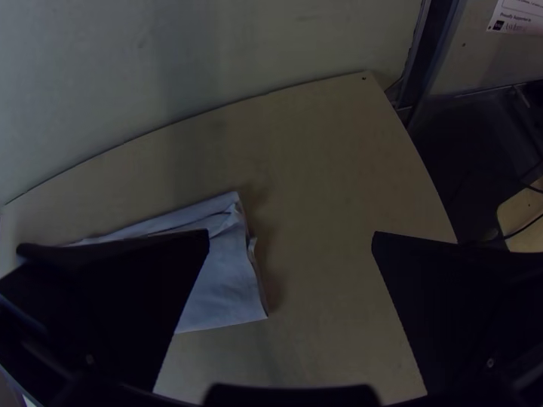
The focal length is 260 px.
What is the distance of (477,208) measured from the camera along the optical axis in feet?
3.633

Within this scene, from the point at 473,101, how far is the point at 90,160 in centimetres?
207.8

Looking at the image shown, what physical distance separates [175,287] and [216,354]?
317 millimetres

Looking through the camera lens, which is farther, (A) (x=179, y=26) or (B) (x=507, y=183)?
(B) (x=507, y=183)

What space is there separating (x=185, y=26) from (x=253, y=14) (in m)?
0.104

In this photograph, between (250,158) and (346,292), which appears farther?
(250,158)

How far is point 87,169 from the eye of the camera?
47.6cm

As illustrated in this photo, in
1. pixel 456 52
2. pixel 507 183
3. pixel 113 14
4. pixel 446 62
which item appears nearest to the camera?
pixel 113 14

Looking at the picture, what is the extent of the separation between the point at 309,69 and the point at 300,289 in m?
0.381

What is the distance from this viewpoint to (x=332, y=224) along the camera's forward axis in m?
0.364

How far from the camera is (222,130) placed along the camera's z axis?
44.4 cm

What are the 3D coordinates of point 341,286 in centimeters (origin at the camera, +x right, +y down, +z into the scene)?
(9.3, 11.5, 33.5)

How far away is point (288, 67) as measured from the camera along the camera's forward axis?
423 millimetres

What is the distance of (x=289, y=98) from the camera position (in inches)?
17.51

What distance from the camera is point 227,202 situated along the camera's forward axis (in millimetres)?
396

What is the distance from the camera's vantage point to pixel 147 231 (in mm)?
402

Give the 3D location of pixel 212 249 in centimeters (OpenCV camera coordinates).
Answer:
(-8.8, 7.0, 37.5)

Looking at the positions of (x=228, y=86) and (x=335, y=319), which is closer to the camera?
(x=335, y=319)

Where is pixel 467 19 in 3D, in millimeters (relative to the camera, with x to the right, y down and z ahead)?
(401, -367, 314)

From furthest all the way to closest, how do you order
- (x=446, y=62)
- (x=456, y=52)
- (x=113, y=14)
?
(x=446, y=62) > (x=456, y=52) > (x=113, y=14)

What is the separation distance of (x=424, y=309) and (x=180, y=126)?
0.490 m

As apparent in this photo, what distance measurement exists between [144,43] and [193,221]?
29.4 cm

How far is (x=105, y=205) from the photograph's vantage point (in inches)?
17.20
